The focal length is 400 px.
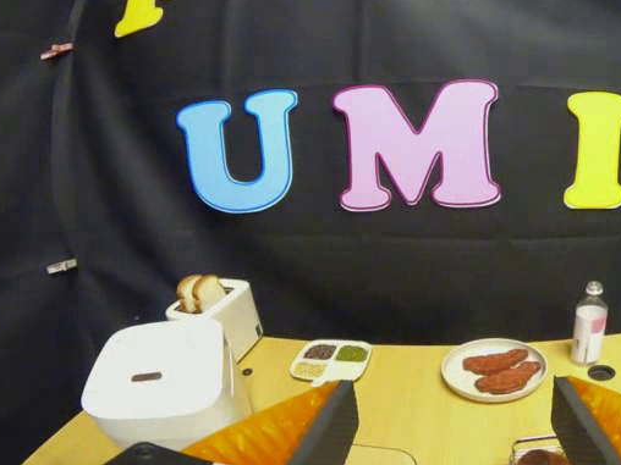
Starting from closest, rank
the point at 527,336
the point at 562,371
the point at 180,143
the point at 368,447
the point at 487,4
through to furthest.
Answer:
the point at 368,447 < the point at 562,371 < the point at 487,4 < the point at 527,336 < the point at 180,143

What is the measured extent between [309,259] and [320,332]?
23.0cm

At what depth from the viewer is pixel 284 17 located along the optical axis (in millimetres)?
801

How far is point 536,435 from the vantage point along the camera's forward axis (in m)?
0.46

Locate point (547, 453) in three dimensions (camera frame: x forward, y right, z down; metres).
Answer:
(0.335, 0.246, 0.312)

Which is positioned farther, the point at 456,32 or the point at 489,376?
the point at 456,32

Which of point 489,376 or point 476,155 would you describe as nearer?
point 489,376

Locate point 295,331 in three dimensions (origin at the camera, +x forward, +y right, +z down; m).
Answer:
(1.031, -0.054, 0.296)

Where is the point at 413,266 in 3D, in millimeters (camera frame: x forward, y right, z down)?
(872, 233, 90)

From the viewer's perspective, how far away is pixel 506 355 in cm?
67.3

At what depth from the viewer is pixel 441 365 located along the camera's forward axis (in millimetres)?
719

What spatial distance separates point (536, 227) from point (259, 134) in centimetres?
68.2

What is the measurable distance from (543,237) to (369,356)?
0.50 m

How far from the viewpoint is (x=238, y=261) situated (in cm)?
101.2

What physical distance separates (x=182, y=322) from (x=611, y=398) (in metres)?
0.71

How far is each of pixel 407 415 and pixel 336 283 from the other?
16.52 inches

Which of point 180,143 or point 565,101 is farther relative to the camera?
point 180,143

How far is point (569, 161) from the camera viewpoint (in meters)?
0.71

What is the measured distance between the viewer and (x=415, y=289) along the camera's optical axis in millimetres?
887

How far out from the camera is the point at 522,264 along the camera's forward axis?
0.80 meters

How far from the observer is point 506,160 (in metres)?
0.76

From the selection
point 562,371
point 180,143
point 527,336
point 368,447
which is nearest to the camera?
point 368,447

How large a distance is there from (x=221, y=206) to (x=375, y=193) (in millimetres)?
390
